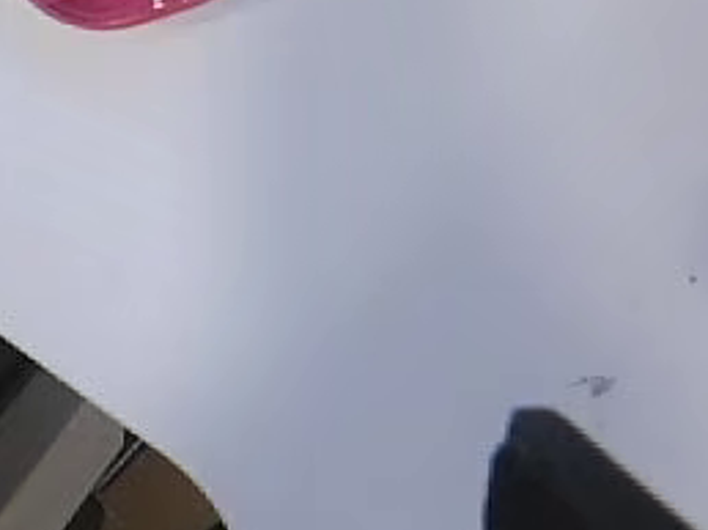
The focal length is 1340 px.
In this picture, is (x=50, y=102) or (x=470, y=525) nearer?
(x=50, y=102)

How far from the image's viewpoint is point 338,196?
28.0 cm

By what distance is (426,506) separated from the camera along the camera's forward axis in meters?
0.303

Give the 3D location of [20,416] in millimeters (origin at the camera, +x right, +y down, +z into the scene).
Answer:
(-204, 93, 817)

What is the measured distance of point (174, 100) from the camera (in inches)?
10.71

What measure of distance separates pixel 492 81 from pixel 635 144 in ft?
0.104

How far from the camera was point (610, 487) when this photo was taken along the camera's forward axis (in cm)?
10.5

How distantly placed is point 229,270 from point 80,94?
48 mm

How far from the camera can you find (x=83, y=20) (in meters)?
0.248

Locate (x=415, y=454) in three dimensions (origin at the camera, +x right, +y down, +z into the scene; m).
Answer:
(0.013, 0.041, 0.299)

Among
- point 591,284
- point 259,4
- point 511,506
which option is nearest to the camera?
point 511,506

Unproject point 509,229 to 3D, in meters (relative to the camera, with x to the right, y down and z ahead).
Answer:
(0.032, -0.008, 0.284)

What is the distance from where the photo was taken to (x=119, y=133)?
0.273 metres

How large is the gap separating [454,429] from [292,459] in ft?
0.117

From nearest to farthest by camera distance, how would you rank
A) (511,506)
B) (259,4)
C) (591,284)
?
(511,506)
(259,4)
(591,284)

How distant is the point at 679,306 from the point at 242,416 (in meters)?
0.094

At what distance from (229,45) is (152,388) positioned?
0.077 m

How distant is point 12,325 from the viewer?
28.5 centimetres

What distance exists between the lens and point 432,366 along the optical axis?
29.3 cm

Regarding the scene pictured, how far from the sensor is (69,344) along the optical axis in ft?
0.942

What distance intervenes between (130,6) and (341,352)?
0.089 meters

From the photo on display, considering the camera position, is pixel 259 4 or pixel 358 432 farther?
pixel 358 432

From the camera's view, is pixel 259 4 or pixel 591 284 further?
pixel 591 284
